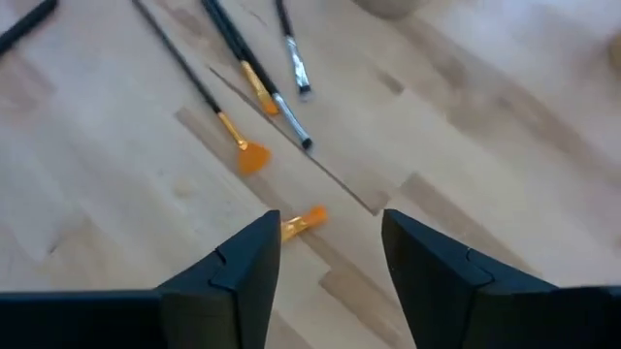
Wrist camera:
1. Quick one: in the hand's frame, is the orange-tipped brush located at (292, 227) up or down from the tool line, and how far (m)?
Go 0.052 meters down.
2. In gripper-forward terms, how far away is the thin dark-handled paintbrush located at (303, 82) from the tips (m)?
Something like 0.143 meters.
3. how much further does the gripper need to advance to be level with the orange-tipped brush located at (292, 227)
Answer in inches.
3.4 inches.
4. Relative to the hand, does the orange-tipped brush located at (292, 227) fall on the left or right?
It's left for the orange-tipped brush located at (292, 227).
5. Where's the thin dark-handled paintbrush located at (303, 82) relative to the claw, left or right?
I'd say left.
